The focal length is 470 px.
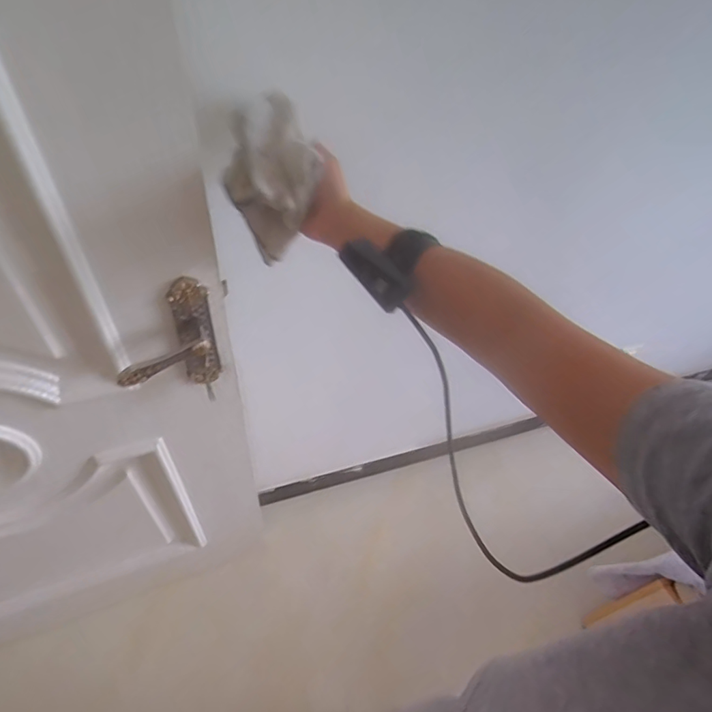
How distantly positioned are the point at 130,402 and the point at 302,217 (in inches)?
16.40

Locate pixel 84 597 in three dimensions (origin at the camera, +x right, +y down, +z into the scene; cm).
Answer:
(-67.7, 60.3, 117.8)

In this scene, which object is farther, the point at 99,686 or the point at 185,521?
the point at 99,686

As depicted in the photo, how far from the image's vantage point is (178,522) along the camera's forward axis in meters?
1.030

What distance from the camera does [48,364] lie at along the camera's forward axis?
619mm

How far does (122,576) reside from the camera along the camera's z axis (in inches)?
47.13

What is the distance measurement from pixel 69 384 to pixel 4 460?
0.616 feet

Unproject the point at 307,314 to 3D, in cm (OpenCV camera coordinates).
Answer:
(-15.4, -13.2, 150.8)

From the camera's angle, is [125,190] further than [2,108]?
Yes

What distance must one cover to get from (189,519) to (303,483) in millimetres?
468

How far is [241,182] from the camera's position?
514mm

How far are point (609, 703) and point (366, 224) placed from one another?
41.3cm

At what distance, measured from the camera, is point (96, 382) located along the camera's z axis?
661mm

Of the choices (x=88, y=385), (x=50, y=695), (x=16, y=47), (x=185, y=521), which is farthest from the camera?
(x=50, y=695)

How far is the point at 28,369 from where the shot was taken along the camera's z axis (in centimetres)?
60.7

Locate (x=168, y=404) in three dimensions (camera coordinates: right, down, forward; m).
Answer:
(-0.301, 0.078, 0.757)

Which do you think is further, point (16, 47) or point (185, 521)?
point (185, 521)

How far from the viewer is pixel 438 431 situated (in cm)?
152.0

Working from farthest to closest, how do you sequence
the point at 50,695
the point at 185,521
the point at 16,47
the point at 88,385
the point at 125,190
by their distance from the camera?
the point at 50,695, the point at 185,521, the point at 88,385, the point at 125,190, the point at 16,47

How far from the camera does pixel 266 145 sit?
19.79 inches

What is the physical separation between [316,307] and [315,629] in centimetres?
91.7

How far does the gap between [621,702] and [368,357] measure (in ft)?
4.301

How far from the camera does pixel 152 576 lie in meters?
1.247
